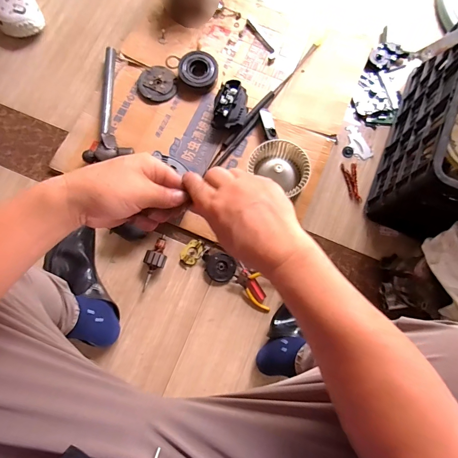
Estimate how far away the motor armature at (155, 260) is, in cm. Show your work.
Endpoints: (166, 242), (142, 291)
True span ≈ 12.6 cm
Span in the image = √((166 − 142)² + (291 − 242)²) = 55 px
Focal length ≈ 320 px
Depth = focal length × true span / span in the image = 320 × 12.6 / 55 = 73.3 cm
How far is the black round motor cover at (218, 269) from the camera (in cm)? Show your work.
Endpoints: (204, 266), (237, 266)
True span ≈ 7.9 cm
Span in the image = 237 − 204 = 33 px
Depth = focal length × true span / span in the image = 320 × 7.9 / 33 = 76.6 cm
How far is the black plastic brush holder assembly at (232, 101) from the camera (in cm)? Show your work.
Endpoints: (229, 80), (229, 129)
True span ≈ 12.6 cm
Span in the image = 129 − 80 = 49 px
Depth = focal length × true span / span in the image = 320 × 12.6 / 49 = 82.3 cm
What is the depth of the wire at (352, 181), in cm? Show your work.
Endpoints: (352, 163), (358, 204)
True span ≈ 10.7 cm
Span in the image = √((358 − 352)² + (204 − 163)²) = 41 px
Depth = focal length × true span / span in the image = 320 × 10.7 / 41 = 83.5 cm
